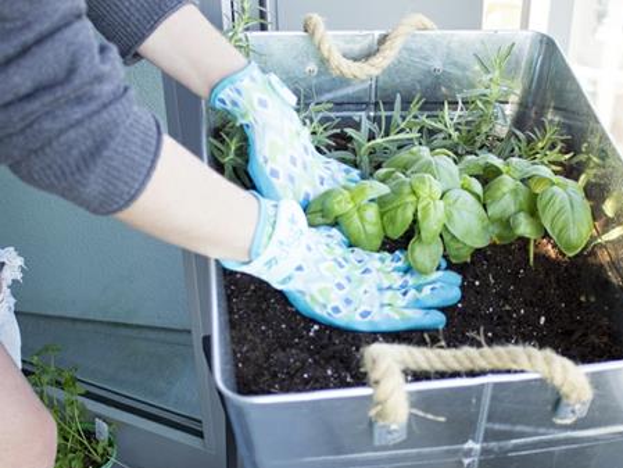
object width the basil leaf located at (566,215): 0.05 metres
the basil plant located at (457,207) maximum length: 0.29 metres
front-most of the basil leaf located at (566,215), the twisted rope located at (462,360): The twisted rope
